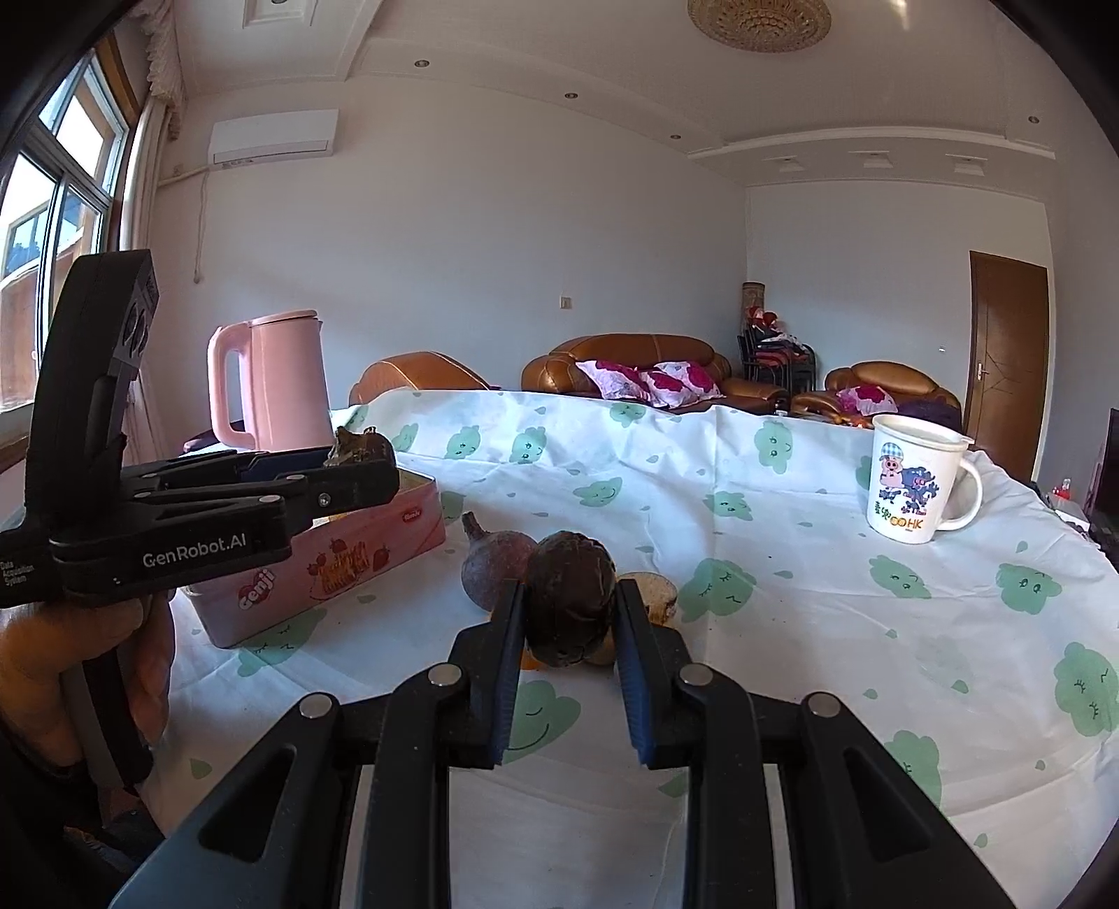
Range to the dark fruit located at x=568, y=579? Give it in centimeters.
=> ~11.2cm
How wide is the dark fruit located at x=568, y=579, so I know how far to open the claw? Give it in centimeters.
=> ~2.4cm
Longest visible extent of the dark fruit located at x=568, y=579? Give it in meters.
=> ~0.038m
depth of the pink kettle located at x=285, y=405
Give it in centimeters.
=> ~47.6cm
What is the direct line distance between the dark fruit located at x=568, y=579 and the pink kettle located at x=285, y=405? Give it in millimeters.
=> ~535mm
